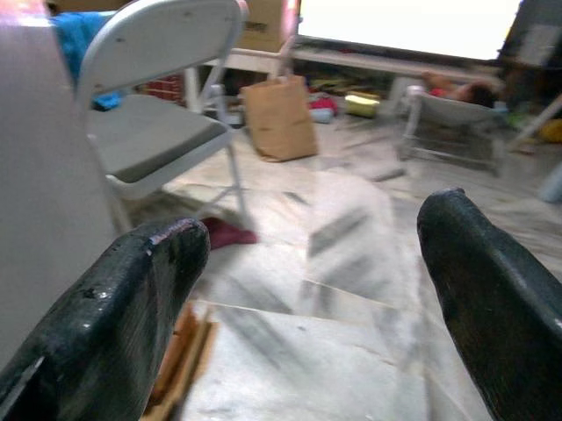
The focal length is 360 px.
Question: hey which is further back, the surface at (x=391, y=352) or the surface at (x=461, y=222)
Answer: surface at (x=391, y=352)

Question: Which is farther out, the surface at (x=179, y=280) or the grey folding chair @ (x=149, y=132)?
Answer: grey folding chair @ (x=149, y=132)

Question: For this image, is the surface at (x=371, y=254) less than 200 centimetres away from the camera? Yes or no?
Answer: Yes.

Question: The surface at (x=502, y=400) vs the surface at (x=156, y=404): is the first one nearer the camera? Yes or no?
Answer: Yes.

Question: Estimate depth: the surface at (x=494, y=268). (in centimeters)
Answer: 6.8

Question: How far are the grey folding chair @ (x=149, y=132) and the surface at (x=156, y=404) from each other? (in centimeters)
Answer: 63.8

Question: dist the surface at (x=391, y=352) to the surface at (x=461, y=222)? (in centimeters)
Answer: 94.7

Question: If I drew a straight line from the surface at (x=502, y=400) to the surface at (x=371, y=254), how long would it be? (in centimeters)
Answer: 115.0

